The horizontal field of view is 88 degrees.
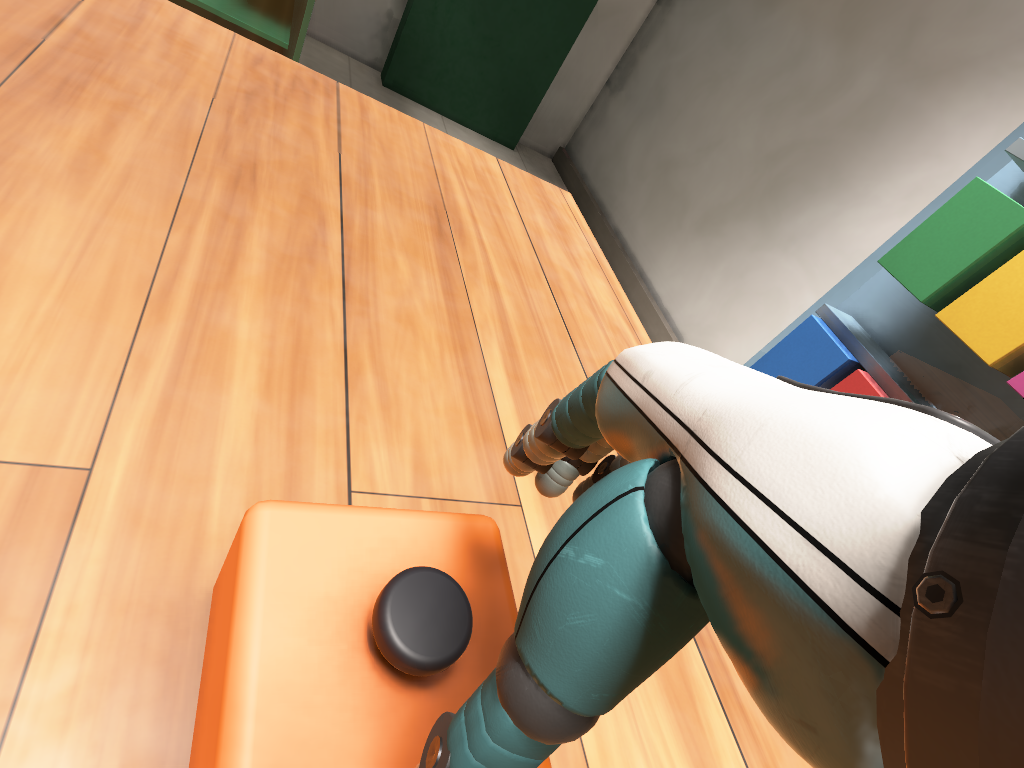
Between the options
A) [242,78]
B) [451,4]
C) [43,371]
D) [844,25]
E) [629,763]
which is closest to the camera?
[43,371]

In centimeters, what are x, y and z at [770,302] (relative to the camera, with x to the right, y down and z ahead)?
(112.1, -35.3, 230.4)

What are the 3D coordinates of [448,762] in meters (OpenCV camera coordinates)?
(-0.013, 0.079, 0.112)

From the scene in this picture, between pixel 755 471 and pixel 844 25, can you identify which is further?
pixel 844 25

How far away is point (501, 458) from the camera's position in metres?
0.454

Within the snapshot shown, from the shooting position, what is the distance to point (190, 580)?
27.7 cm

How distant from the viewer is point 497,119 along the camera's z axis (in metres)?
3.512

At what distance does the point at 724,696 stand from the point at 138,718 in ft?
1.262

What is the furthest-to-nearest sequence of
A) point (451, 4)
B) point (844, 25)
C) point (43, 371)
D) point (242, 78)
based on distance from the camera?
point (451, 4)
point (844, 25)
point (242, 78)
point (43, 371)

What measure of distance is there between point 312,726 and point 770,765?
1.204 ft

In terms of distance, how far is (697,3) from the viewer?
306.0 centimetres

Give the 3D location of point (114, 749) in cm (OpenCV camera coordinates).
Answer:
(-16.6, 15.3, 22.2)

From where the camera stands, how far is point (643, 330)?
0.783 metres

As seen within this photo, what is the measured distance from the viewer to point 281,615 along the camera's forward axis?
0.671ft

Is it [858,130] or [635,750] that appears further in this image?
[858,130]

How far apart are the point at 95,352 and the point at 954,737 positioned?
1.359 ft

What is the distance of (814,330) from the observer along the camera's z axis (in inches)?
50.09

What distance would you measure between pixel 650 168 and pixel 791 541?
342.4cm

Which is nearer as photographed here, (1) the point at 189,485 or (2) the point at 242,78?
(1) the point at 189,485

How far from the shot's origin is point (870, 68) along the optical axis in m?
2.126

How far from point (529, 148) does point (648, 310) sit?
1834mm

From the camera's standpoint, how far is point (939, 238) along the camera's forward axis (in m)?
1.088

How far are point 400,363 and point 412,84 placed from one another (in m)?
3.351
